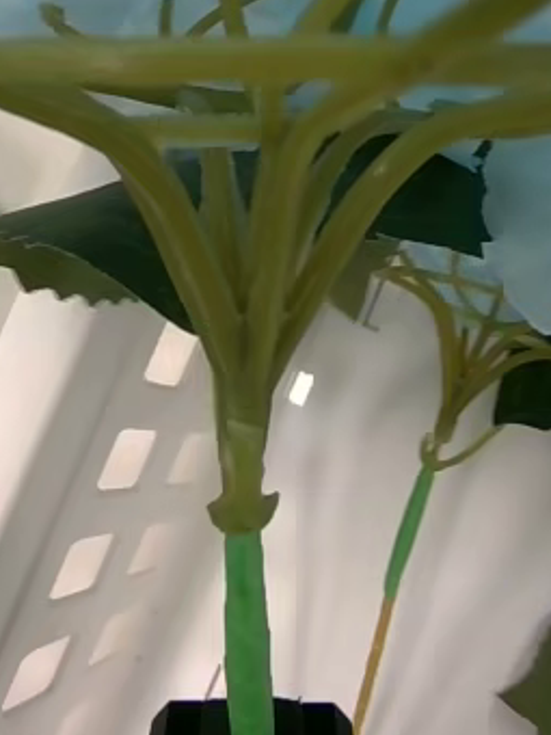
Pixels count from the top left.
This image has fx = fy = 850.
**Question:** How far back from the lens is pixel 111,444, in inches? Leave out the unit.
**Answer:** 6.6

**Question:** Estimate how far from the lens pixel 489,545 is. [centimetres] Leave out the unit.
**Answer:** 23.0

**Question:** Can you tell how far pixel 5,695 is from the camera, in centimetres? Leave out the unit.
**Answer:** 17.0

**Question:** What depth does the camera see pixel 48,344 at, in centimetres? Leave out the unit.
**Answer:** 13.9

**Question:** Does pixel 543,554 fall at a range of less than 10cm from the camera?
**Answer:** No.

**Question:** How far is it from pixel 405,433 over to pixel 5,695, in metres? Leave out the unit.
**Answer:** 0.120

